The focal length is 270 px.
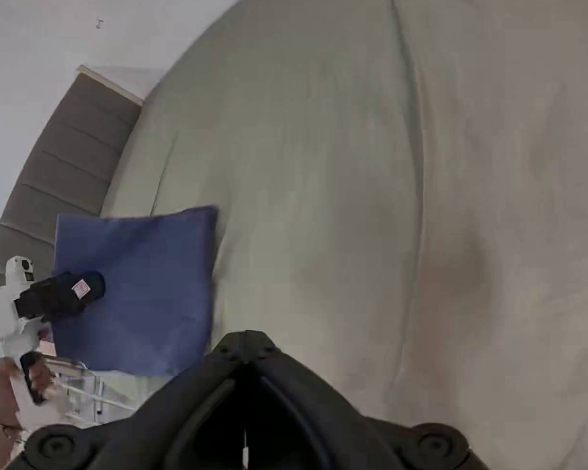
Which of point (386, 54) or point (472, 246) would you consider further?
point (386, 54)

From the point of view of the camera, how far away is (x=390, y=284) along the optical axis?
0.629ft

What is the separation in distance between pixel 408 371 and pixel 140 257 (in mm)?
311

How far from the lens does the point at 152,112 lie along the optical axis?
0.83 meters

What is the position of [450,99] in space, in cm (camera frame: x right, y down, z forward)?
(14.2, -11.3, 19.9)

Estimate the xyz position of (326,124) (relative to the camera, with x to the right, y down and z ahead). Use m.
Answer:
(0.038, -0.117, 0.279)

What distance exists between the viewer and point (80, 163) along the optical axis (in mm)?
798

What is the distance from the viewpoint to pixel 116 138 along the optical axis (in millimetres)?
948

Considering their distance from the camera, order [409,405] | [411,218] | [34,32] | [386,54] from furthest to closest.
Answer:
[34,32] → [386,54] → [411,218] → [409,405]

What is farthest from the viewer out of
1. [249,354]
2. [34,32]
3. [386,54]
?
[34,32]

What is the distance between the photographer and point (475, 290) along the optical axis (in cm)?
15.5

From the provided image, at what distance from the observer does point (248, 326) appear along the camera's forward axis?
0.837ft

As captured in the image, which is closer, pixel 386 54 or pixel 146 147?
pixel 386 54

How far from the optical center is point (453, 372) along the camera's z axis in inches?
5.77

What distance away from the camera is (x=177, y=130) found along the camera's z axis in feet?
1.85

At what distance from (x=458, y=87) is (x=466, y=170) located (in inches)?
3.30

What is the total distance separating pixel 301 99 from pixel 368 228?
199 millimetres

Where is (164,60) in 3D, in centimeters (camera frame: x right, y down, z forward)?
(-53.6, -77.1, 93.6)

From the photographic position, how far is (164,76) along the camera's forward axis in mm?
968

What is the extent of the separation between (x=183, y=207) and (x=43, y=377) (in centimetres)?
34.2

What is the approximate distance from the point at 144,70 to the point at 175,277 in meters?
1.17

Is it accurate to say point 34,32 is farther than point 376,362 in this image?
Yes

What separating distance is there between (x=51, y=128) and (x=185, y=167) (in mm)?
818
